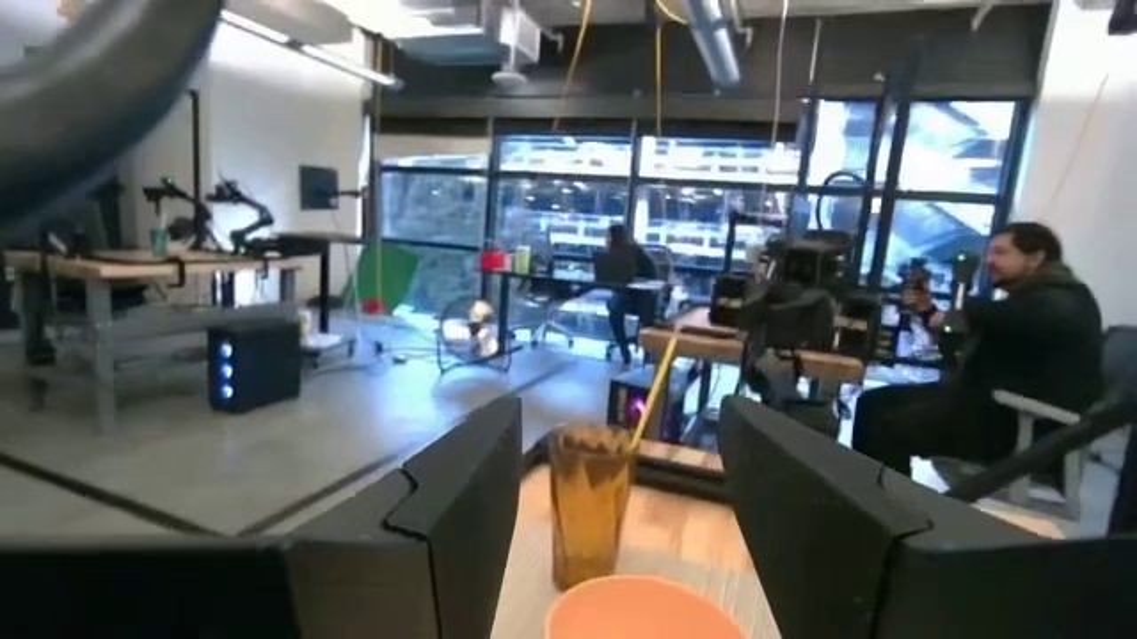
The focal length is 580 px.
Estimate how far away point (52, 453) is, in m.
2.602
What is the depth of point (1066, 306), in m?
1.730
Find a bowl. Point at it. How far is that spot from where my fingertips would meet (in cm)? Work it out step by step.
Where the fingertips would meet: at (625, 425), depth ≈ 11.0 cm
Bowl: at (626, 606), depth ≈ 47.4 cm
Ahead = object depth − fingertip depth = 47.4 − 11.0 = 36.4 cm
Right of the fingertips ≈ 3.4 cm
Down from the fingertips ≈ 21.4 cm
Straight-line distance = √(ahead² + right² + down²) = √(36.4² + 3.4² + 21.4²) = 42.4 cm
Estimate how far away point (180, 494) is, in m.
2.345
